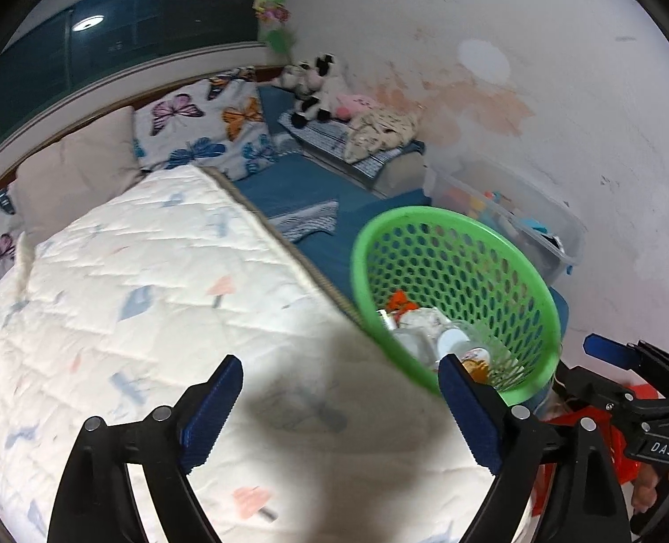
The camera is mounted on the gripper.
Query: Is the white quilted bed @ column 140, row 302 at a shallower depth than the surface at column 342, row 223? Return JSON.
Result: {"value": true}
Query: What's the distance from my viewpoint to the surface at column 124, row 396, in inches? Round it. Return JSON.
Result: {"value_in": 6}
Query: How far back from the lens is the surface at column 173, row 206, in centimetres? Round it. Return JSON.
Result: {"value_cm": 34}
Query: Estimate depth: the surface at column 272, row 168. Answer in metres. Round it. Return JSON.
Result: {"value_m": 1.10}
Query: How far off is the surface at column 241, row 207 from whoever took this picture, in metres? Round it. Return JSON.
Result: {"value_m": 0.33}
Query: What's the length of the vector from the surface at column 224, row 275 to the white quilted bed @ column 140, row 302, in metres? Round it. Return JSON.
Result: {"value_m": 0.10}
